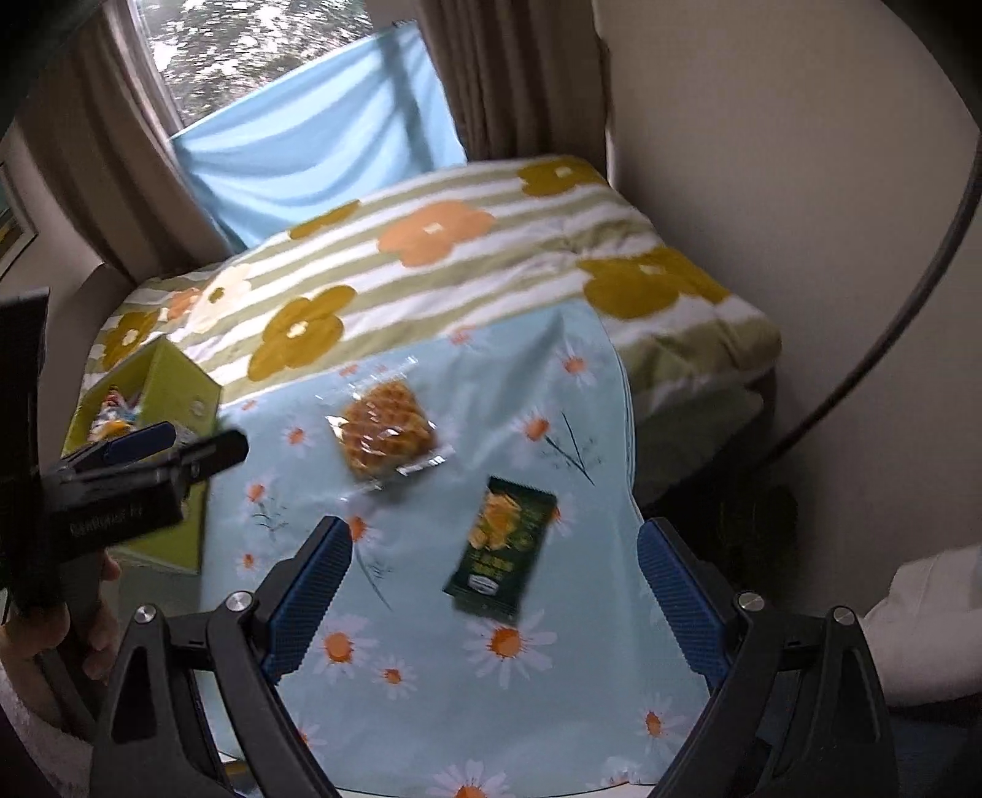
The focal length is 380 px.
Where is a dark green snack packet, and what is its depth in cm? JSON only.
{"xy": [506, 536], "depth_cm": 27.4}
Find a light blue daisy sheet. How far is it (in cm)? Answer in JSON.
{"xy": [410, 693], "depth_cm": 22.4}
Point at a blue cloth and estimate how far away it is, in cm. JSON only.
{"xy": [359, 120], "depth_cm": 104.8}
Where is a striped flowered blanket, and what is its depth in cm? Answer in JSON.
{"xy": [448, 253], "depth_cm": 81.7}
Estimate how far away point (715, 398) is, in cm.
54.3
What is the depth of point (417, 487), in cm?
31.8
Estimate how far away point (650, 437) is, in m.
0.552
